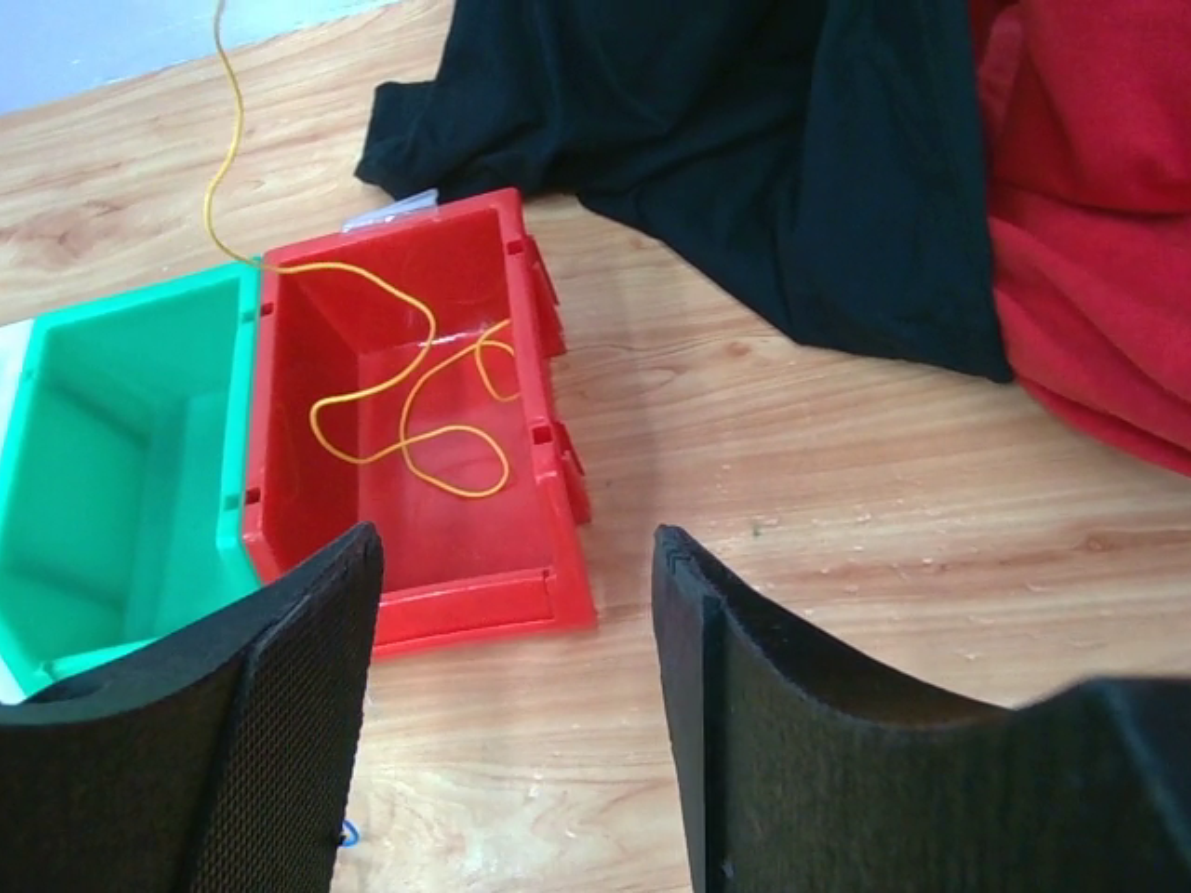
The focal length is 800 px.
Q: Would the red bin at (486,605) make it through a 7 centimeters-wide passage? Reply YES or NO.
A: NO
